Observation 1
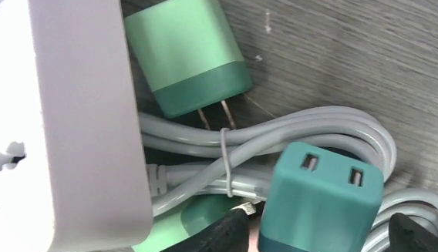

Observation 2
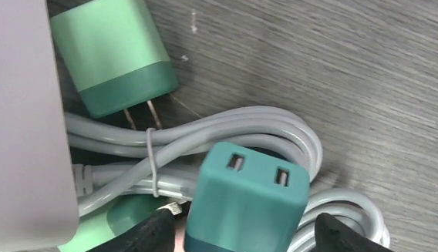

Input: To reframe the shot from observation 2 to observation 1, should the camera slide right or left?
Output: Left
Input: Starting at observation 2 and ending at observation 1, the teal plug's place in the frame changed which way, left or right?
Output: Right
